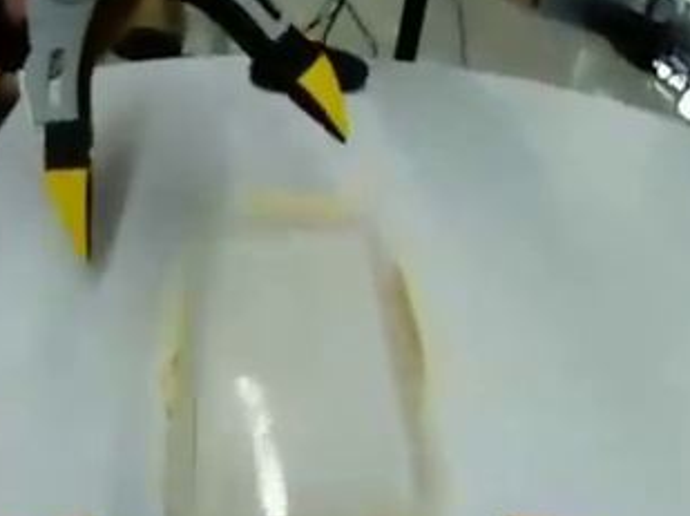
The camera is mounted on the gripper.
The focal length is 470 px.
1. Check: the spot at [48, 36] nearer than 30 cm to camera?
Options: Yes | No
Yes
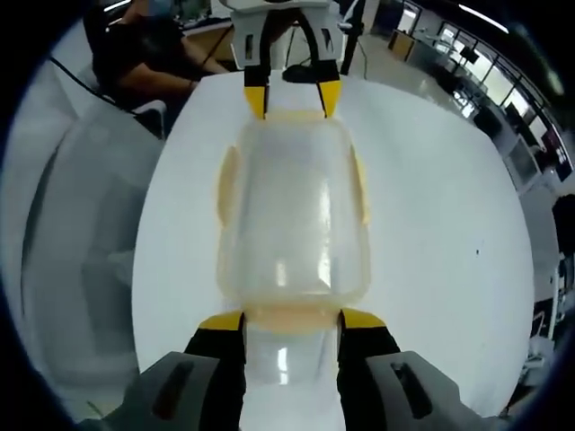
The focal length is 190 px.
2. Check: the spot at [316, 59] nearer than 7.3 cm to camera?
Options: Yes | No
No
